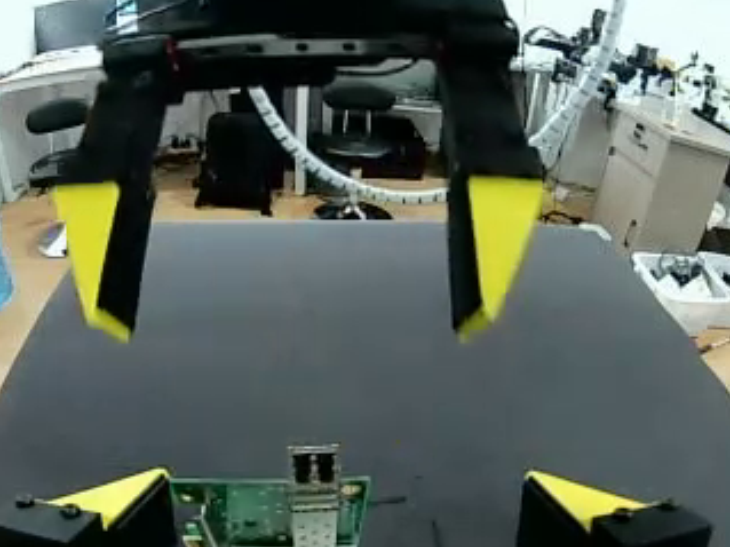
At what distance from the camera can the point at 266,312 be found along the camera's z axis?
43.8cm

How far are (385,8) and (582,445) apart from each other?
1.095 ft

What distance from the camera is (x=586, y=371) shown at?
1.311 ft

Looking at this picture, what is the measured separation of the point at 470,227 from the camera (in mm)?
129

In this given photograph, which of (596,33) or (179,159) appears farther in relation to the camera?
(179,159)

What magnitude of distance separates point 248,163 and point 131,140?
2100mm

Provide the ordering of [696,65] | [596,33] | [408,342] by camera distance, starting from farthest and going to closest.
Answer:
[696,65] → [596,33] → [408,342]

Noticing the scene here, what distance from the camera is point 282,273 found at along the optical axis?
1.606ft

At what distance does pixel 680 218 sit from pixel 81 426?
2080mm

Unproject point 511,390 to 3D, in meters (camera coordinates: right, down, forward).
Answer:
(0.122, 0.095, 0.379)

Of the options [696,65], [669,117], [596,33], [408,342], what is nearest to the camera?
[408,342]

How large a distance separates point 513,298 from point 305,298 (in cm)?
21.3

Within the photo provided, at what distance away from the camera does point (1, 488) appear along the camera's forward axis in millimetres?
246

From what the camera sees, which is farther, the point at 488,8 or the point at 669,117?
the point at 669,117

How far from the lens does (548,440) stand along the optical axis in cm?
33.6

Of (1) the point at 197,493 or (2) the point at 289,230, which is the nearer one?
(1) the point at 197,493

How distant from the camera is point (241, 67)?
14.6 cm

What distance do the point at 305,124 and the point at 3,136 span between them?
1739 millimetres

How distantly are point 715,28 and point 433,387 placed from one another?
339.4 centimetres

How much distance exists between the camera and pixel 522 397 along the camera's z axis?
1.224 feet

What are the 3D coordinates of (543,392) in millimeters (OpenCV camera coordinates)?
(152, 98, 378)

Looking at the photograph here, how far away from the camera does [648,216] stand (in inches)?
65.48

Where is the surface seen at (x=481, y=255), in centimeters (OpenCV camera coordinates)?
(3.1, -0.5, 12.7)
